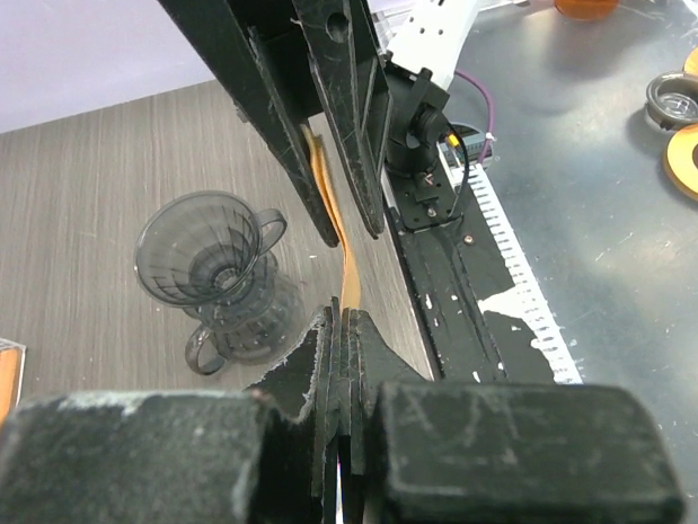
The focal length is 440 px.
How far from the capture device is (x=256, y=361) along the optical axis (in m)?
0.47

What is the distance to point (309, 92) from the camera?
0.646 ft

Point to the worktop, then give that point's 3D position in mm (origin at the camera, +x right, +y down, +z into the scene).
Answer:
(81, 161), at (-393, -148, 648)

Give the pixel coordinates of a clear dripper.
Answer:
(205, 264)

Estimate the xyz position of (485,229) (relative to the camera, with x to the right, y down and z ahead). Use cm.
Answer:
(15.9, -3.8, 51.4)

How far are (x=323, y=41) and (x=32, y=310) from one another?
1.838ft

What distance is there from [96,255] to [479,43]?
2.025 ft

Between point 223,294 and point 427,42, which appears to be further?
point 427,42

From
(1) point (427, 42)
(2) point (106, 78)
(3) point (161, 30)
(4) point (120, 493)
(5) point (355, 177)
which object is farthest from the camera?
(2) point (106, 78)

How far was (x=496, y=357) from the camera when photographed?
0.45 meters

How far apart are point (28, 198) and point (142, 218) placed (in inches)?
7.48

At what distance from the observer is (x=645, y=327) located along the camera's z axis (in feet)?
1.46

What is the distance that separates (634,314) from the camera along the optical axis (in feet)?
1.48

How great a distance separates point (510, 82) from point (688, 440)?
0.47 m

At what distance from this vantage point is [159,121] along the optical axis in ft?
2.19

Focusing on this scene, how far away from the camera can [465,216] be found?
1.720ft

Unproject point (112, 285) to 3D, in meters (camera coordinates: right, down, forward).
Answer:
(-0.293, 0.029, 0.545)

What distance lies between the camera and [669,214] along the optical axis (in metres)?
0.49

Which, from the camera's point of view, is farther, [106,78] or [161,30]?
[106,78]
